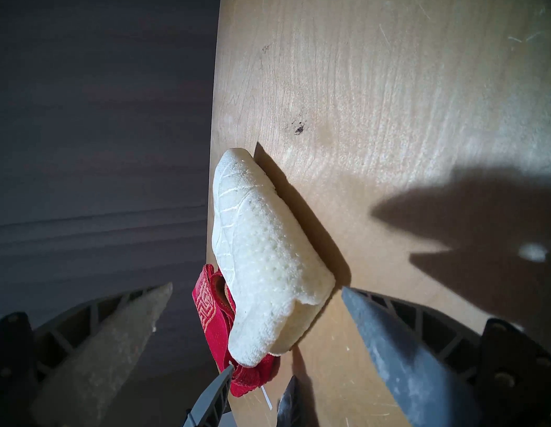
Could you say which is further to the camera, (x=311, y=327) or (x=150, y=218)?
(x=150, y=218)

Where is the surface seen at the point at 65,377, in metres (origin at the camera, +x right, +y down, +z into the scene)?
(-0.050, 0.039, 0.047)

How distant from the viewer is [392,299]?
90 millimetres

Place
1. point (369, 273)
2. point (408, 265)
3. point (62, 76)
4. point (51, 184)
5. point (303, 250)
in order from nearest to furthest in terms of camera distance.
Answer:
1. point (408, 265)
2. point (369, 273)
3. point (303, 250)
4. point (62, 76)
5. point (51, 184)

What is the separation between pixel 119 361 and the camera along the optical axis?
68 mm

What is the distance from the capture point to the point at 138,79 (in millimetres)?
784

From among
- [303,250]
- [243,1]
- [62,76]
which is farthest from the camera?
[62,76]

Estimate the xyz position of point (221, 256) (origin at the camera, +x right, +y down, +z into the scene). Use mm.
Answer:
(-69, 56, 325)

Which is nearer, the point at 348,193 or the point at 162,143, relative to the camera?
the point at 348,193

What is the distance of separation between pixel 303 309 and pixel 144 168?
972 mm

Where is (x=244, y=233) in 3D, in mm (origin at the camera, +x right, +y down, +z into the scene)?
(-27, 17, 223)

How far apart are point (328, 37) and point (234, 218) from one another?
167mm

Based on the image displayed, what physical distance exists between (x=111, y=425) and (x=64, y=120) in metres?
2.176

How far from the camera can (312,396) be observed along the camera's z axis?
24.5 cm

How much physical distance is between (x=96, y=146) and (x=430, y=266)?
3.465 ft

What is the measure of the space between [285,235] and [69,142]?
98.3cm

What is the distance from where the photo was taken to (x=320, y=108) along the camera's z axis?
19.1 centimetres

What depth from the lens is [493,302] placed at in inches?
3.95

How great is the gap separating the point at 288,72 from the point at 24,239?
4.190ft

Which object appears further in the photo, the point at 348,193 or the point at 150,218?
the point at 150,218

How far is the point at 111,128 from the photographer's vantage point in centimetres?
83.0

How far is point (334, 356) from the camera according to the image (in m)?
0.207

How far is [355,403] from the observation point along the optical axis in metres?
0.188
